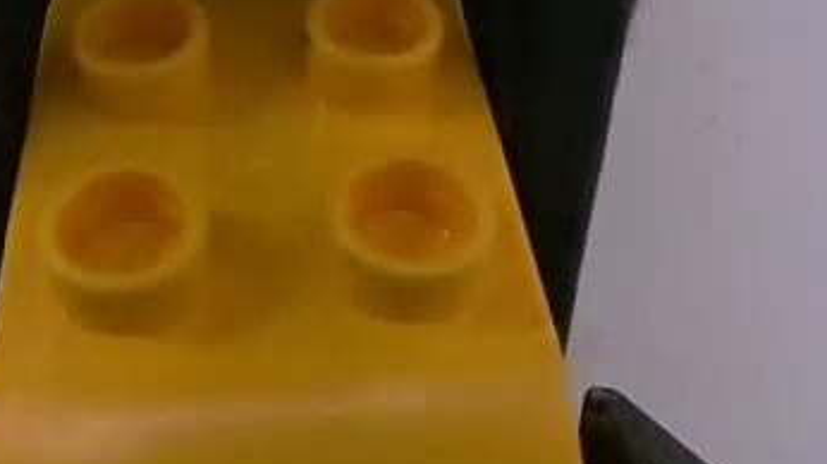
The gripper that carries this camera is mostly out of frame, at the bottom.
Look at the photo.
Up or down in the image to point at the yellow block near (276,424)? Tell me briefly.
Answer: Up, in the camera frame.
